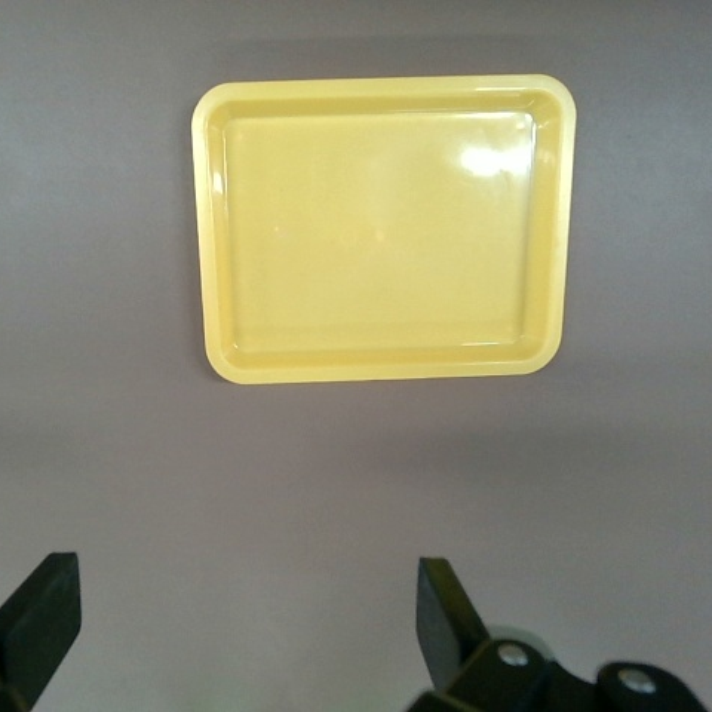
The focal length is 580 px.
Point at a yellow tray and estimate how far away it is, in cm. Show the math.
Location: (384, 215)
Edge pixels: (199, 234), (567, 223)
Size in the image = √((567 - 199)² + (234 - 223)²) = 368 px
Physical size ≈ 33.3 cm
Depth = focal length × physical size / size in the image = 580 × 33.3 / 368 = 52.5 cm
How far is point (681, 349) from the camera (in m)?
0.569
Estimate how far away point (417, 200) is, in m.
0.535
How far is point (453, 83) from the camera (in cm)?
49.1
